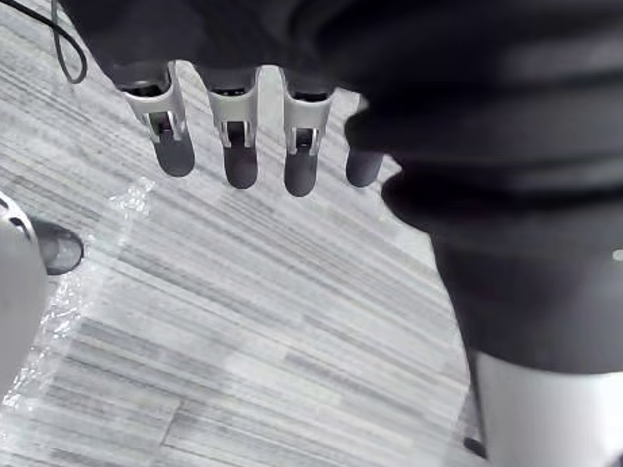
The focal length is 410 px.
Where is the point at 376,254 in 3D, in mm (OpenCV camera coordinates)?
(116, 40, 740)

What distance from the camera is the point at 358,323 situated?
731 mm

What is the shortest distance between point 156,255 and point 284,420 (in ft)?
1.125

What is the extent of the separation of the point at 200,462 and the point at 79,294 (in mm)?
308

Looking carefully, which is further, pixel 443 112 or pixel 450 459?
pixel 450 459

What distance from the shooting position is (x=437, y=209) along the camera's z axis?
0.197ft

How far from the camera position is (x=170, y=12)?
7.1cm

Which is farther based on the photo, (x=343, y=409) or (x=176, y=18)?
(x=343, y=409)

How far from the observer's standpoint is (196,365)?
0.593m

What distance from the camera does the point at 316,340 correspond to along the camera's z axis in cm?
69.2

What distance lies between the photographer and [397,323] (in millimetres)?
774

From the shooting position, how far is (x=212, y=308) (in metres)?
0.601

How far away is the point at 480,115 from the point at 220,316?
1.957ft

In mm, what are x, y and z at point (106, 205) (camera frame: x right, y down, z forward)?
(-271, -35, 520)

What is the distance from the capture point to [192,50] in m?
0.081

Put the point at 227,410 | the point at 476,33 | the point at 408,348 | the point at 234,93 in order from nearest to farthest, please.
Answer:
the point at 476,33 → the point at 234,93 → the point at 227,410 → the point at 408,348

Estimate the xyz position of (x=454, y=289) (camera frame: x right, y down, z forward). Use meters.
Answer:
(0.022, 0.009, 0.064)

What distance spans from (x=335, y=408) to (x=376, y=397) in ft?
0.286

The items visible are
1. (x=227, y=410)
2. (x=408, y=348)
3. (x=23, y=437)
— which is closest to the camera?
(x=23, y=437)

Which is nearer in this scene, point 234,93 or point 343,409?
point 234,93

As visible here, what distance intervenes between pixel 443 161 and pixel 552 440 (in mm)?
42

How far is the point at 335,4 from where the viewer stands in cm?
5.6
